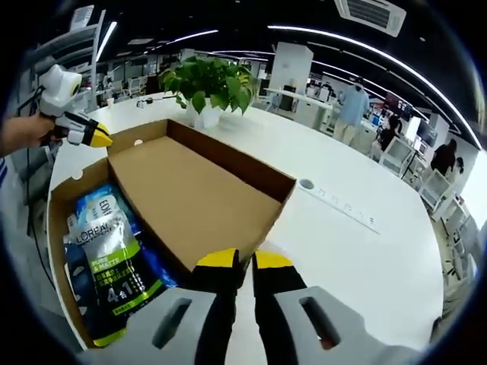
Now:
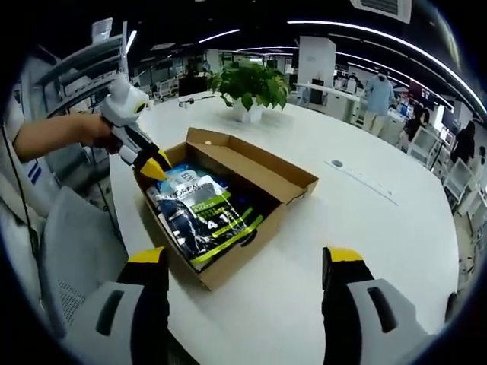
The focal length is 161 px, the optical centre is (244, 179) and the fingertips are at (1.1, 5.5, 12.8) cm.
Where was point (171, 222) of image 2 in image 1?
[73, 280]
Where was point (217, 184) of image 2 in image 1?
[127, 226]
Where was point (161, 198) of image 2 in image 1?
[68, 240]
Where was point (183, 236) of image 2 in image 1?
[84, 304]
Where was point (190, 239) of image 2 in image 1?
[91, 312]
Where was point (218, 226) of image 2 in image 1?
[120, 301]
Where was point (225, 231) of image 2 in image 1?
[128, 309]
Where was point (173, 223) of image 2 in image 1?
[75, 283]
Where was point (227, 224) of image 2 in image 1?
[130, 299]
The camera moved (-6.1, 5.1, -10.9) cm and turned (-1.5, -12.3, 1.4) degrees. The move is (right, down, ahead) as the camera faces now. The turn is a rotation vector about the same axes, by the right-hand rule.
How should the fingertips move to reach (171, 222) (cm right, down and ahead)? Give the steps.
Match in image 1: (73, 280)
Lens distortion: too large to triangulate
Depth ~ 22.0 cm
Right of the camera ~ -11.0 cm
Down from the camera ~ 6.5 cm
From the fingertips = (right, down, depth) - fingertips = (-11.0, 6.5, 22.0) - (1.1, 5.5, 12.8) = (-12.1, 1.0, 9.2) cm
Between the fingers? no
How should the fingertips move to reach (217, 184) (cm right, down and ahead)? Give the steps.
Match in image 1: (127, 226)
Lens distortion: too large to triangulate
Depth ~ 30.5 cm
Right of the camera = (x - centre x) * depth / focal length = (217 - 244) * 30.5 / 161 = -5.1 cm
Down from the camera = (y - centre y) * depth / focal length = (184 - 179) * 30.5 / 161 = 0.9 cm
From the fingertips = (right, down, depth) - fingertips = (-5.1, 0.9, 30.5) - (1.1, 5.5, 12.8) = (-6.2, -4.6, 17.7) cm
Between the fingers? no
